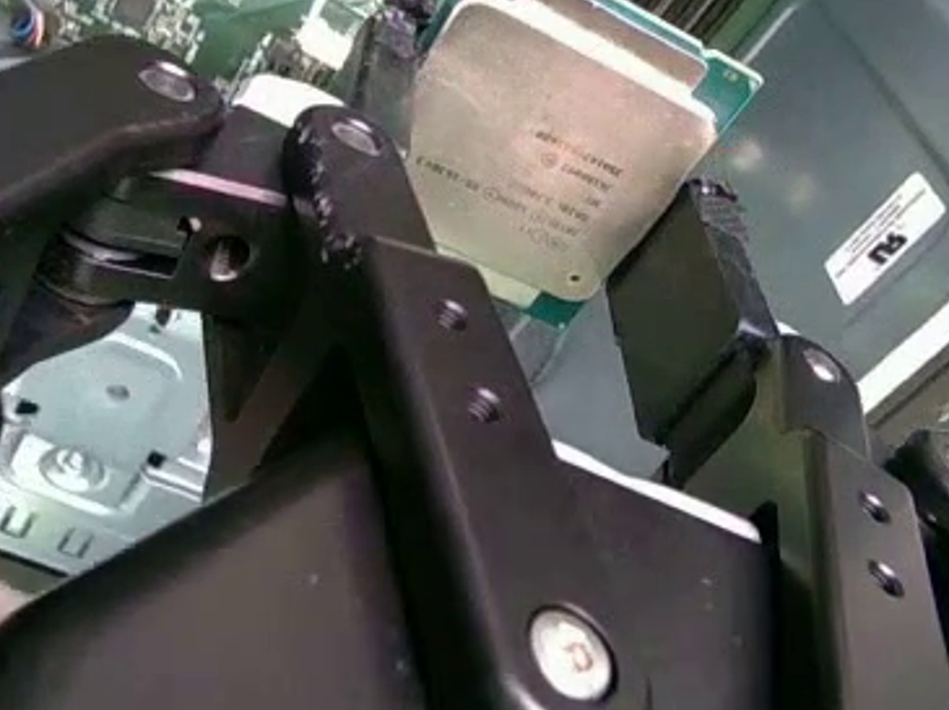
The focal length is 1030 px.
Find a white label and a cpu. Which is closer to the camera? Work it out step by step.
White label: at (885, 240), depth ≈ 22.2 cm
Cpu: at (565, 126), depth ≈ 14.4 cm
Depths: 14.4 < 22.2
Closer to the camera: cpu
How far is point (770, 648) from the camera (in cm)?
8.2
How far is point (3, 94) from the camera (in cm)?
9.0
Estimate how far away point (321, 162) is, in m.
0.106
